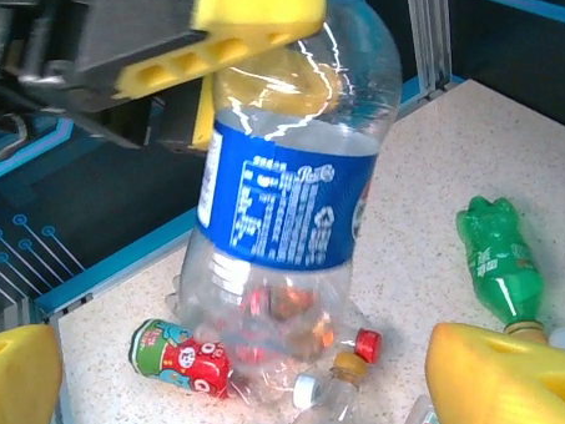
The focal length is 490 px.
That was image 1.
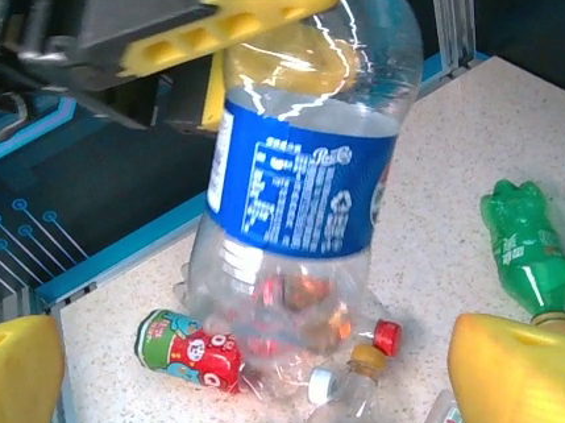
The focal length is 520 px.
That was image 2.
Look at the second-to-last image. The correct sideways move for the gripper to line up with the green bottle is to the right.
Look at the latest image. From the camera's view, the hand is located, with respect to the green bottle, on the left.
